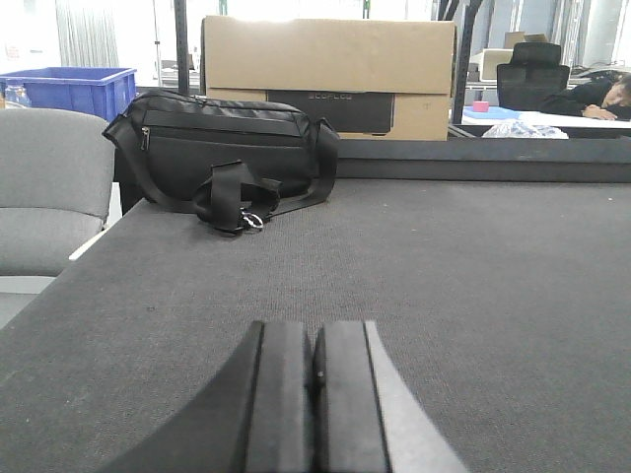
Along the viewing direction, how far away is the grey chair near column 49, row 188?

1152 mm

Please identify which of the spot at pixel column 436, row 171 and the spot at pixel column 522, row 332 is nearest the camera.

the spot at pixel column 522, row 332

What is the depth value of the blue bin near column 69, row 91?

1405 mm

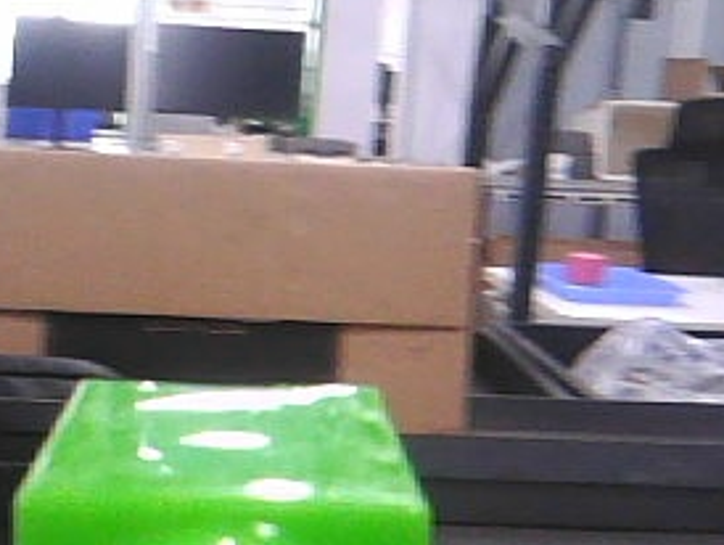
Along the viewing direction, how far away is the spot at pixel column 233, row 334?

1026 mm

Please identify which of the spot at pixel column 1, row 464 and the spot at pixel column 146, row 448 is nearest the camera.

the spot at pixel column 146, row 448

What is the depth value of the spot at pixel column 476, row 527?

1069 mm

